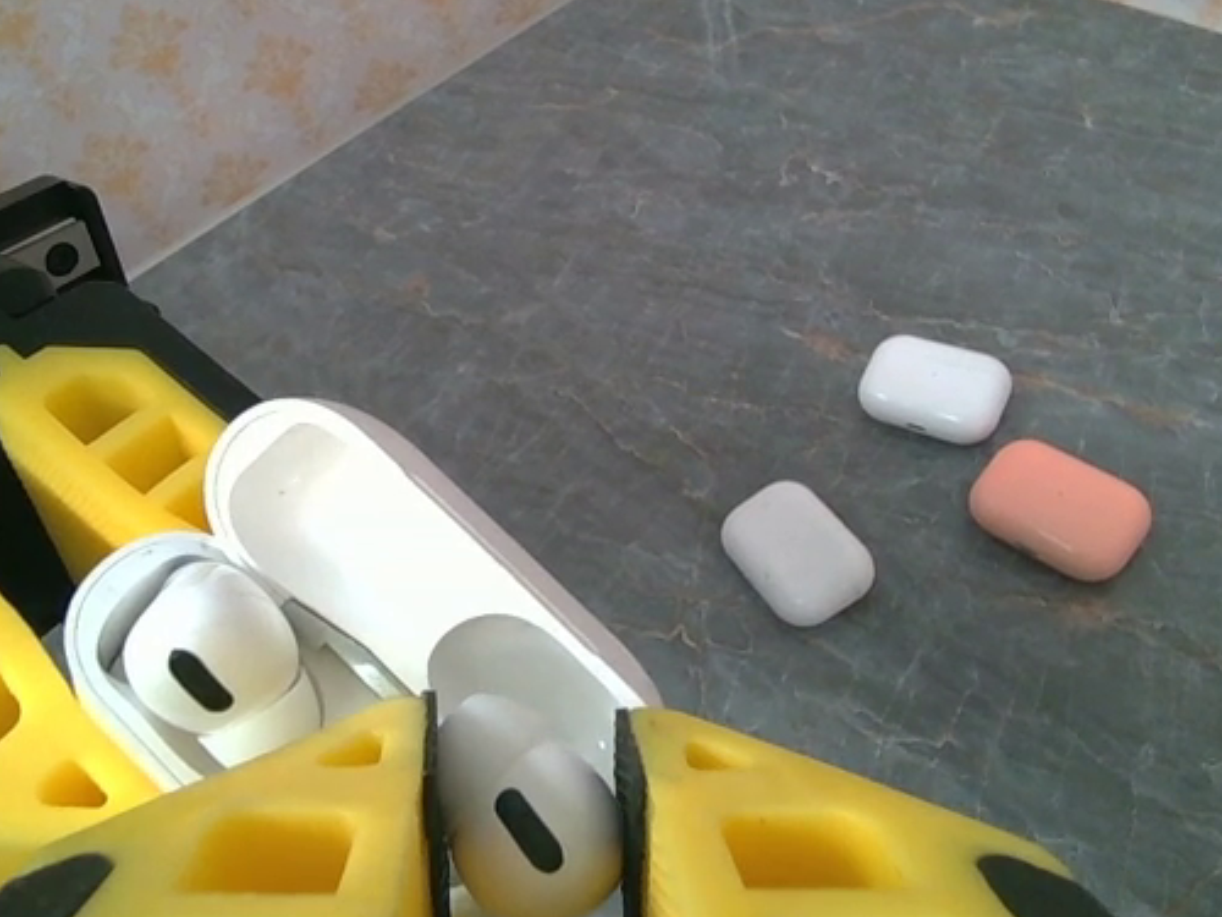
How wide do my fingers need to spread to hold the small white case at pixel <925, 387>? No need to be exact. 0.06m
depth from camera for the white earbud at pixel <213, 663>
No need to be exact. 0.09m
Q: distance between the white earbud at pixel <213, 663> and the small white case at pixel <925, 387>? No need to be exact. 0.38m
